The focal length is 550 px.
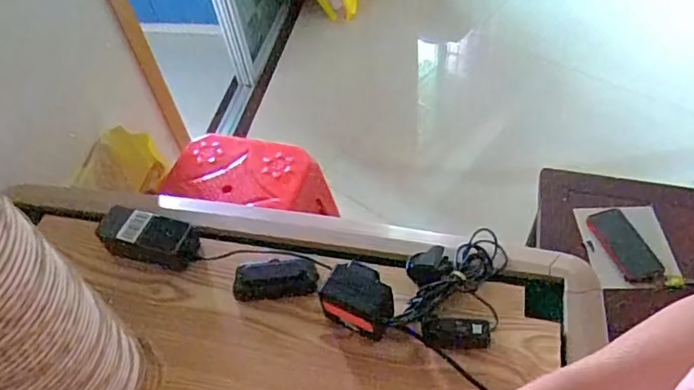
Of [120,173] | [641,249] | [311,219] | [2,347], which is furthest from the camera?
[120,173]

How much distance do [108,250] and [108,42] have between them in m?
0.834

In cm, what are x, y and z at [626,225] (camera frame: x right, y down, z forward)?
(56.9, 6.2, 111.2)

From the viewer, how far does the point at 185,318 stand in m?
0.712

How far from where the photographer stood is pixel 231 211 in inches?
32.94

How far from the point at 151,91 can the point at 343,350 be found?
113.7 centimetres

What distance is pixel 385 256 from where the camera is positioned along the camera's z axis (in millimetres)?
756

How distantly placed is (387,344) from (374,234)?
16.5cm

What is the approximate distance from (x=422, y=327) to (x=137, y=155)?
34.92 inches

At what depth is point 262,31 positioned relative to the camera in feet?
7.653

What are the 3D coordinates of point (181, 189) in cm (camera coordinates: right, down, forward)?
(-33.3, -1.1, 110.9)

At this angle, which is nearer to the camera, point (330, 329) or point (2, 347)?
point (2, 347)

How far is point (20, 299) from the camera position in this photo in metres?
0.465

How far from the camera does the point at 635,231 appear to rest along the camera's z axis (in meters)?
1.106

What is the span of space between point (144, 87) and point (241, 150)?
1.816ft

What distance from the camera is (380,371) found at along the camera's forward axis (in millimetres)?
645

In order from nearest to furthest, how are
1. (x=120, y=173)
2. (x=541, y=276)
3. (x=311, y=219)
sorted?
(x=541, y=276) → (x=311, y=219) → (x=120, y=173)

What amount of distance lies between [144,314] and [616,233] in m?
0.905

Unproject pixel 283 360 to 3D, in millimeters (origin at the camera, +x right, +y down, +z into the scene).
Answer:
(-77, 200, 668)

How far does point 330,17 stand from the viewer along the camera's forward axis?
2.454 metres

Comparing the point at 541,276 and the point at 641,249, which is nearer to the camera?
the point at 541,276

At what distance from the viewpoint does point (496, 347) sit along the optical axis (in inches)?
25.20

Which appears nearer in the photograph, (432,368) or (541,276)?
(432,368)
